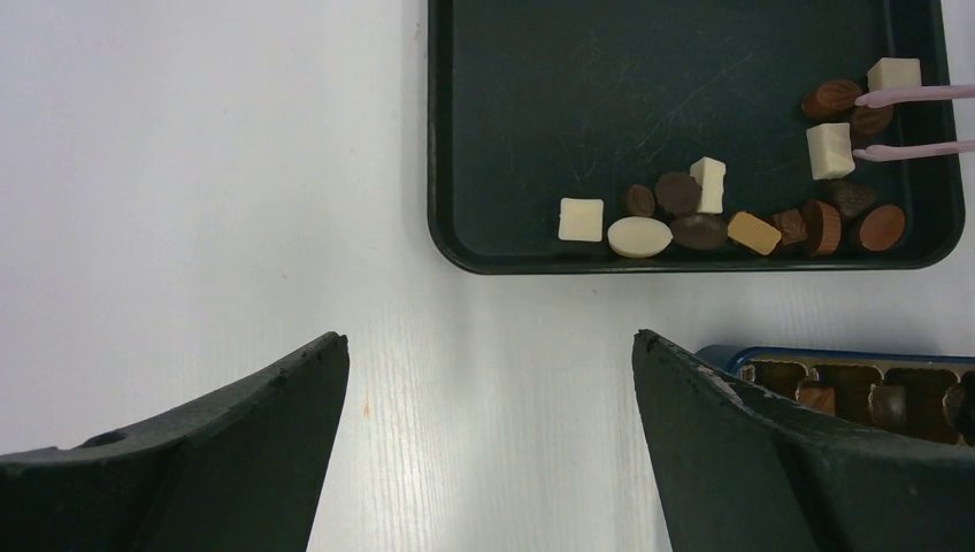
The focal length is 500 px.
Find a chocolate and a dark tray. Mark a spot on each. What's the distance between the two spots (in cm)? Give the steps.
Chocolate: at (699, 229), depth ≈ 31.5 cm
Dark tray: at (590, 91), depth ≈ 34.5 cm
Gap across the image ≈ 11.8 cm
Depth gap = 34.5 - 31.5 = 3.0 cm
Straight-line distance = √(gap across the image² + depth gap²) = √(11.8² + 3.0²) = 12.2 cm
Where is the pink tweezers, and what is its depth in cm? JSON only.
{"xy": [882, 98], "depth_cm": 32.9}
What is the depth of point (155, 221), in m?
0.333
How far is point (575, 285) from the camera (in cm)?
33.0
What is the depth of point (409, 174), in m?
0.338
